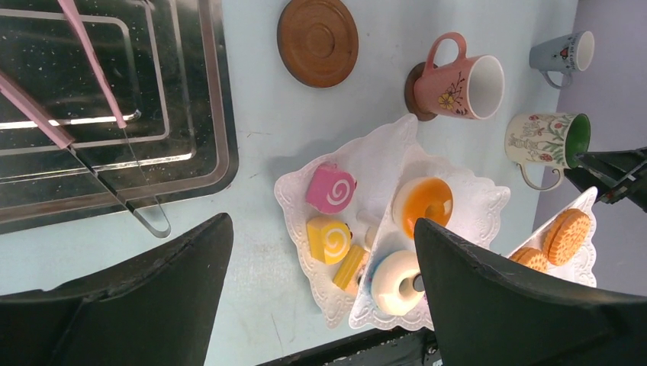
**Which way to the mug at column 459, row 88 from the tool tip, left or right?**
right

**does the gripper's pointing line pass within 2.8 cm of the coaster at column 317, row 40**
no

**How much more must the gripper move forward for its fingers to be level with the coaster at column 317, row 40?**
30.6 cm

